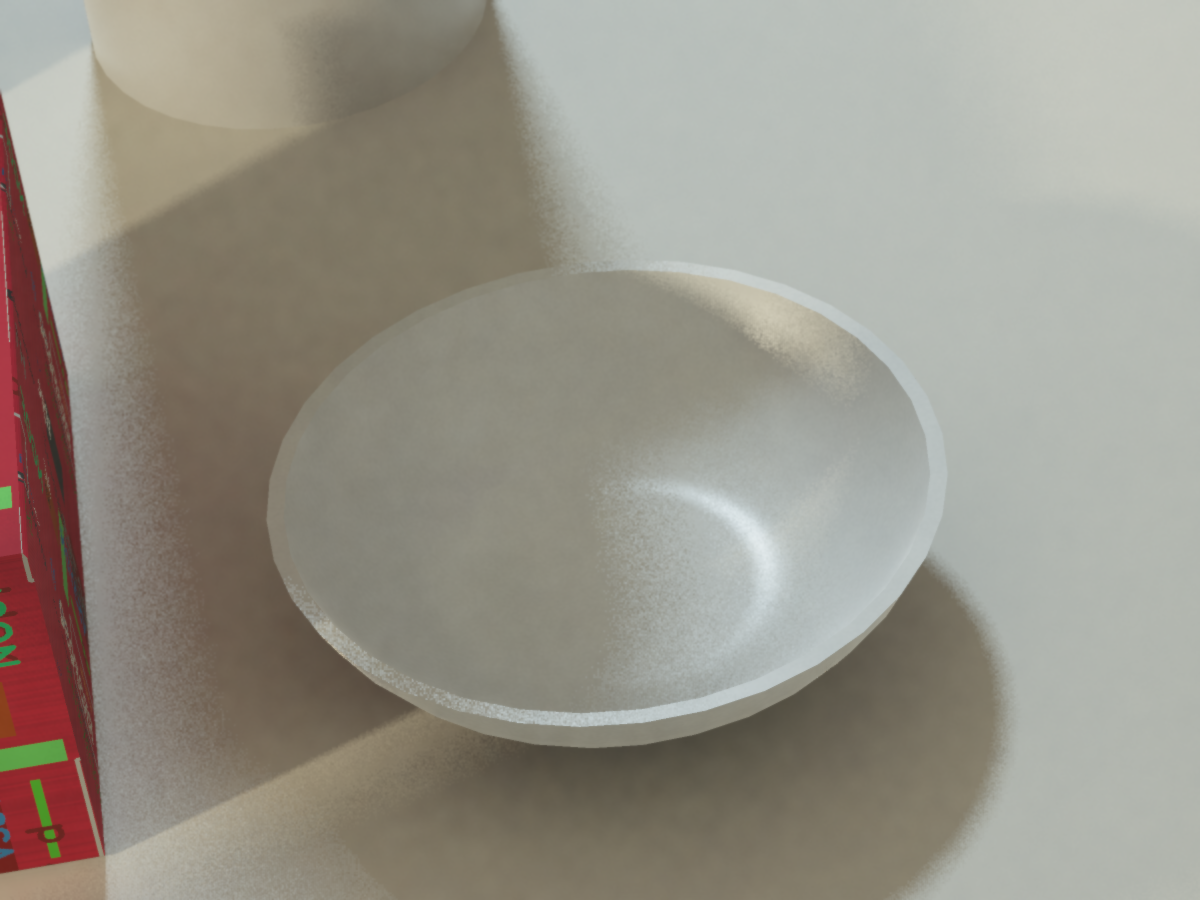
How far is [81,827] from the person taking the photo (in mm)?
603

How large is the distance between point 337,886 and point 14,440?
9.3cm

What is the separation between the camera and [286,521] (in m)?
0.623

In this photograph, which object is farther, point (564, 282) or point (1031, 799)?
point (564, 282)

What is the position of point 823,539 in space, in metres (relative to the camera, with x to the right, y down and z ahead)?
(0.040, 0.016, 0.642)

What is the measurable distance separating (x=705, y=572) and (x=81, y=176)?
18.5cm

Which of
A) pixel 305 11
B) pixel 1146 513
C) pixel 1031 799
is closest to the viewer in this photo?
pixel 1031 799

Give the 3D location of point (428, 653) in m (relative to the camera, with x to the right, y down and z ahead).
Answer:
(-0.030, 0.036, 0.629)

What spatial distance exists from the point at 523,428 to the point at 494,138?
0.339ft

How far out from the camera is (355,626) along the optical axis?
62.1 centimetres

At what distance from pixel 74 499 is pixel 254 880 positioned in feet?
0.327

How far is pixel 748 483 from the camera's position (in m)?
0.657

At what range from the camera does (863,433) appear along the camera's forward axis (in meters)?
0.645

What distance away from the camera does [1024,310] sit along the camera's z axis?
0.696m

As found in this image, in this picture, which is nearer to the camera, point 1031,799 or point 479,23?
point 1031,799

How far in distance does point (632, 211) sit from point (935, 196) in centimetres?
6.2

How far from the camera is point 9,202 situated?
24.99 inches

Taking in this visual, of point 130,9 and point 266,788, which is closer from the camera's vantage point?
point 266,788

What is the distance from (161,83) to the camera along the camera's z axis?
2.489ft

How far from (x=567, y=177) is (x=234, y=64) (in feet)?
0.244

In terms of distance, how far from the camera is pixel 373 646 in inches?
24.32

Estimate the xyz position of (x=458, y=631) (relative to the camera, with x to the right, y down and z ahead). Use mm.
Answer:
(-25, 32, 637)

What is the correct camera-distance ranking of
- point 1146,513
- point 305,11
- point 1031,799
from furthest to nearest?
point 305,11, point 1146,513, point 1031,799
